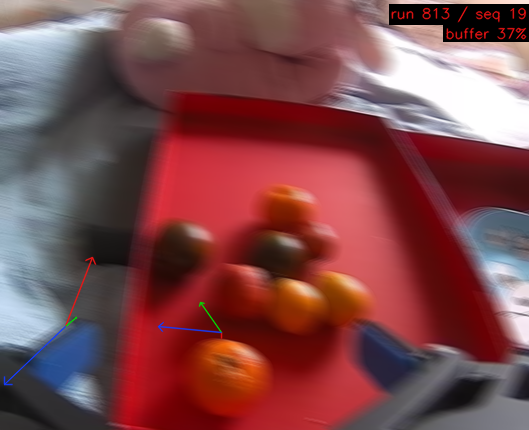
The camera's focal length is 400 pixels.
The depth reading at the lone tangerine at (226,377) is 7.2 in.
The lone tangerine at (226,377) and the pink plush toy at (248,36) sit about 17.7 in from each other.
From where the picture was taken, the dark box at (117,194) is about 12.5 in away.
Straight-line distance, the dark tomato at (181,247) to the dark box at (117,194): 4.2 in.
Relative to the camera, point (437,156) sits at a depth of 17.5 in.
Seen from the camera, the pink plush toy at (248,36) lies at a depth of 19.6 in.
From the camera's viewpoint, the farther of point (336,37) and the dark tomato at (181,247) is point (336,37).
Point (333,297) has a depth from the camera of 9.6 in.
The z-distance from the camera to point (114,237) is 11.4 in.
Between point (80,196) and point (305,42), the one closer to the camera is point (80,196).
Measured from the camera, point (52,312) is 9.1 in away.
